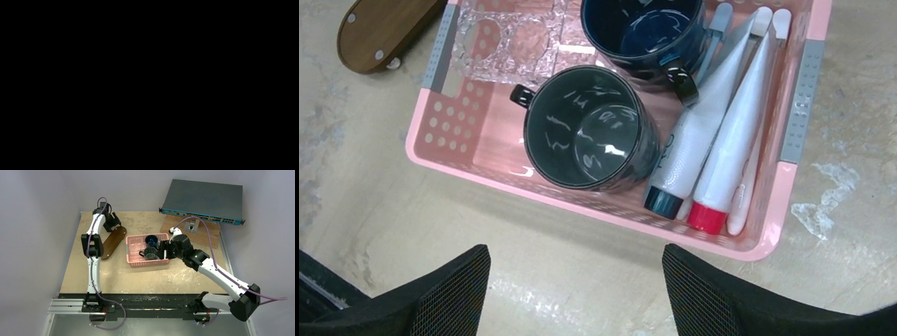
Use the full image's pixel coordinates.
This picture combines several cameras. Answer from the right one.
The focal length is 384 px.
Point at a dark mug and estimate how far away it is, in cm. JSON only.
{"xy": [585, 127], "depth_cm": 34.9}
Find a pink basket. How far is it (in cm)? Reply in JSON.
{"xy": [555, 195], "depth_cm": 29.7}
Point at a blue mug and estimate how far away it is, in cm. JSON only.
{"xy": [643, 4], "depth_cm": 32.7}
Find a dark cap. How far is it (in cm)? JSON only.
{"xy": [663, 203], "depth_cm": 29.6}
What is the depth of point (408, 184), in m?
0.429
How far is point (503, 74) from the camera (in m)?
0.318
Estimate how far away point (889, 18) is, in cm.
29.7
